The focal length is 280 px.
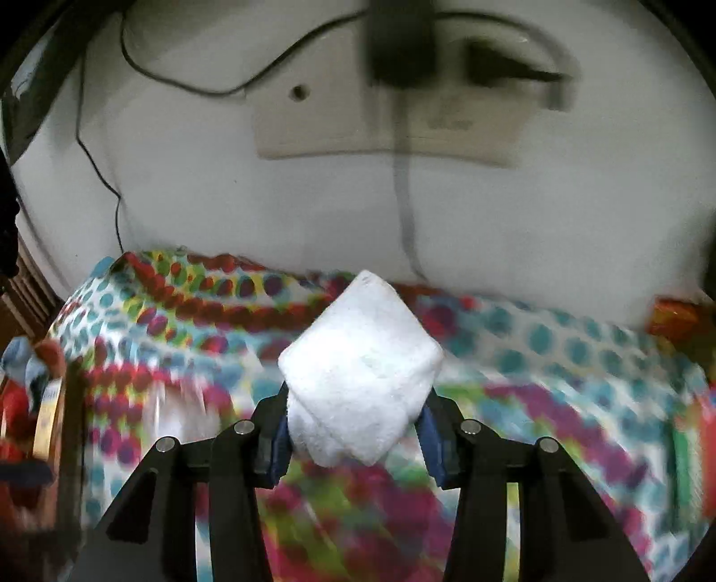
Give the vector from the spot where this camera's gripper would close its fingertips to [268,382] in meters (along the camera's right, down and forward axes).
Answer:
(-0.059, 0.014, 0.039)

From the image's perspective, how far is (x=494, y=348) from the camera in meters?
0.174

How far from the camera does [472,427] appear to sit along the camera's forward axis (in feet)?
0.245

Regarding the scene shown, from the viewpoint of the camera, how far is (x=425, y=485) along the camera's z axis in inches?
4.84

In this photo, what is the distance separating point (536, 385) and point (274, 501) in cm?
17.8

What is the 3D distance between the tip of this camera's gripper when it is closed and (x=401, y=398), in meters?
0.048

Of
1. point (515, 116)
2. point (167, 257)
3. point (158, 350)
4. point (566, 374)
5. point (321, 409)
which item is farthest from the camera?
point (167, 257)

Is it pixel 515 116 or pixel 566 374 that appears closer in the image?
pixel 515 116

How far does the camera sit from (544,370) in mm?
158

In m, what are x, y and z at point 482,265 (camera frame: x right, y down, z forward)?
(0.092, -0.028, 0.186)

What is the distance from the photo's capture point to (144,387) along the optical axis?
6.91 inches

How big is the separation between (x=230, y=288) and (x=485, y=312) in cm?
22.4

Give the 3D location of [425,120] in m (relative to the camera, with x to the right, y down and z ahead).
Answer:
(0.037, -0.100, 0.123)

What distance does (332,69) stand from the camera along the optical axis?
0.365 ft

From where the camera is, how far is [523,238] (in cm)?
15.9

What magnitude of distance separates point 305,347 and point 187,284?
0.247m

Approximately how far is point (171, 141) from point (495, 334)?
31.1 centimetres

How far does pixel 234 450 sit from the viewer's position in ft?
0.201

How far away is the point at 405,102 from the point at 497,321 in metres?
0.158

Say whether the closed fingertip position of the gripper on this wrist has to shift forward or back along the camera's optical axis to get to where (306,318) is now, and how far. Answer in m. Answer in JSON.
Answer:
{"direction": "forward", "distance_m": 0.083}

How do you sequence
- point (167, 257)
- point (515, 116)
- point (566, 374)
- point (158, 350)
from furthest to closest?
point (167, 257) > point (158, 350) > point (566, 374) > point (515, 116)

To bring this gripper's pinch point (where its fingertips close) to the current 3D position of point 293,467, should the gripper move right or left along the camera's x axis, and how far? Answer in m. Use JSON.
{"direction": "left", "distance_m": 0.038}

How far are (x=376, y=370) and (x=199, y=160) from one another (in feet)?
0.730

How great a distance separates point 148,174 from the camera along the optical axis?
20.3cm

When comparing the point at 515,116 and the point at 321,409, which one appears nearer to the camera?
the point at 321,409

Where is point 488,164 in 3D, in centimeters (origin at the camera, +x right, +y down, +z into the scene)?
(7.7, -8.2, 13.3)

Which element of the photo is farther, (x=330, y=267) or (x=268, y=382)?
(x=330, y=267)
